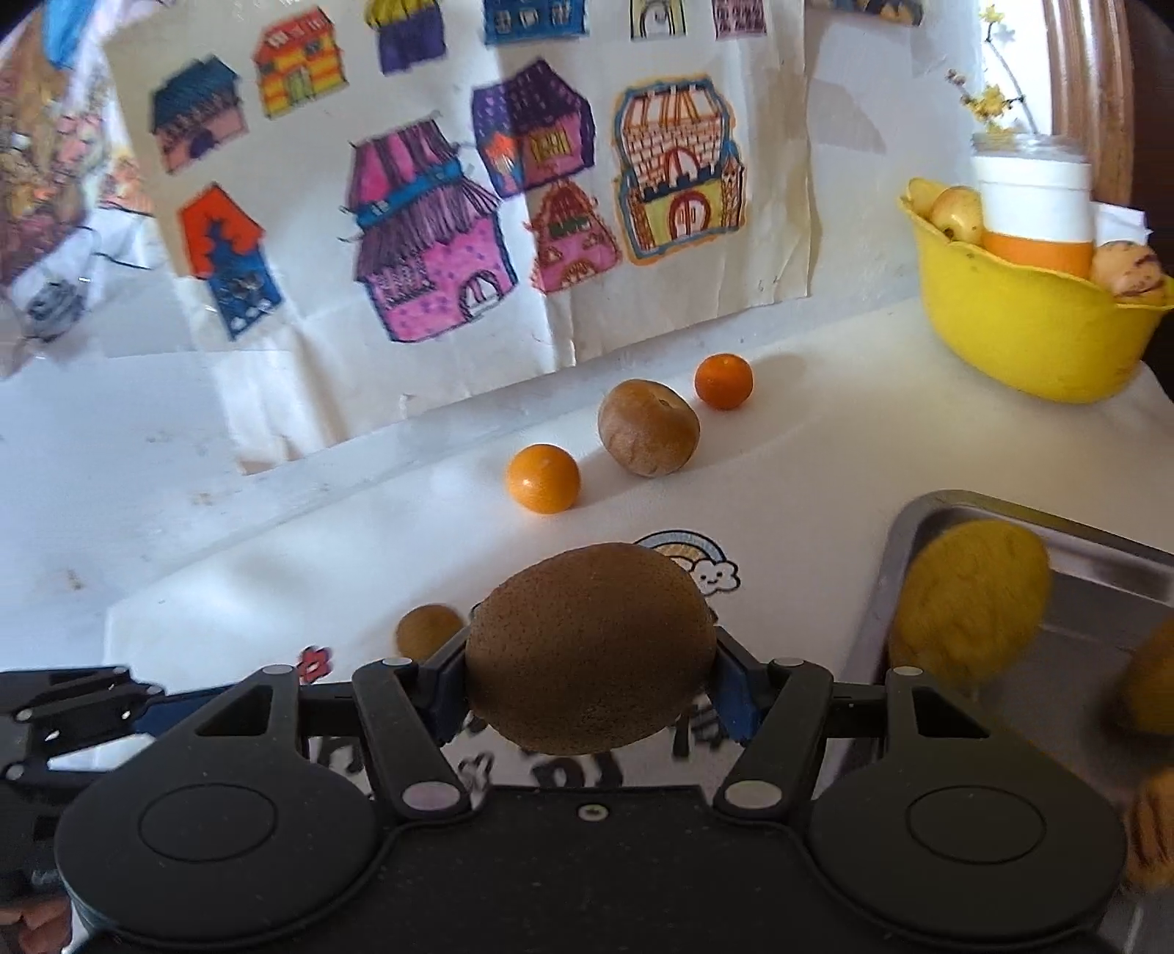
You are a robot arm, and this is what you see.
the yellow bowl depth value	227 mm
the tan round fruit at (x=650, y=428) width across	50 mm
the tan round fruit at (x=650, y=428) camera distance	249 mm
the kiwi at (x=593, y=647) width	53 mm
